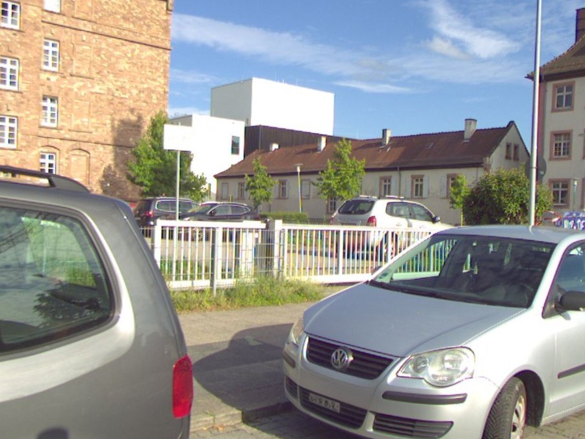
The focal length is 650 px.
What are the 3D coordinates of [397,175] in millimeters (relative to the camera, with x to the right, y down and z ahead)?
(9238, -3747, 58051)

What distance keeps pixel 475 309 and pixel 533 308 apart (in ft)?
1.16

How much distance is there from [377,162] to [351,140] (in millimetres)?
7304

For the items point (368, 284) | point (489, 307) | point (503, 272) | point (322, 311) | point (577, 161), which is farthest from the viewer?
point (577, 161)

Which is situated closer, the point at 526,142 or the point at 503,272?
the point at 503,272

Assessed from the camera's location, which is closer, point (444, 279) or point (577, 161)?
point (444, 279)

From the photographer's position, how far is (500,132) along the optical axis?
2104 inches

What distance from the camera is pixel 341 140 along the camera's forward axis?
56.0 m

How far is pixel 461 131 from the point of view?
56.7m

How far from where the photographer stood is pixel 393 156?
195 feet

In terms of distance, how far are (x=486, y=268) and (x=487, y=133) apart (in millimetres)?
51216

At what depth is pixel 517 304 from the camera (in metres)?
4.23

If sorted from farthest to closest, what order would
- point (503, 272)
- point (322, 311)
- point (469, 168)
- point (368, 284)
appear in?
point (469, 168), point (503, 272), point (368, 284), point (322, 311)

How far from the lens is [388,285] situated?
485cm

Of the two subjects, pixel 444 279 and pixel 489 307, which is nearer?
pixel 489 307

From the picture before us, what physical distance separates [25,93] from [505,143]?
36101 mm

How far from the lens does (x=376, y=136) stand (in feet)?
212

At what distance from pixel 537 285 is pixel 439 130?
184 ft

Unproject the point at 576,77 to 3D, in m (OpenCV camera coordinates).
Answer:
(19.62, -9.44, 46.51)

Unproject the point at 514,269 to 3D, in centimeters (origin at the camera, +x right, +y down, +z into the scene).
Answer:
(226, 50, 674)

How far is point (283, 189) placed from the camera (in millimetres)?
70323

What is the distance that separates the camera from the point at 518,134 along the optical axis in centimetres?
5341

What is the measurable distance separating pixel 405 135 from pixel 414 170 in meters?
5.83
